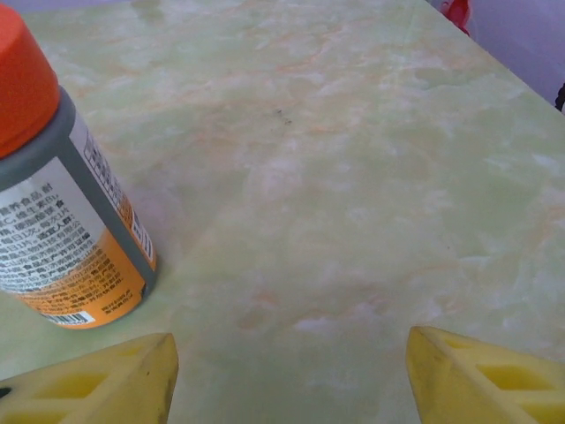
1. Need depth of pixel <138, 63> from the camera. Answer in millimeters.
273 millimeters
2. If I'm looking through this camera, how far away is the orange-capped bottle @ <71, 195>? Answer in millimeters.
98 millimeters
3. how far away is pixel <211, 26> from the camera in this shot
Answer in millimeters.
310 millimeters
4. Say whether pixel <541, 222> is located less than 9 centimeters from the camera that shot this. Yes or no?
No
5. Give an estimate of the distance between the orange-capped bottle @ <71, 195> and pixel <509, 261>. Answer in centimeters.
18.3 centimeters
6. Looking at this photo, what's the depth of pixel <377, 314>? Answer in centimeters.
14.8 centimeters
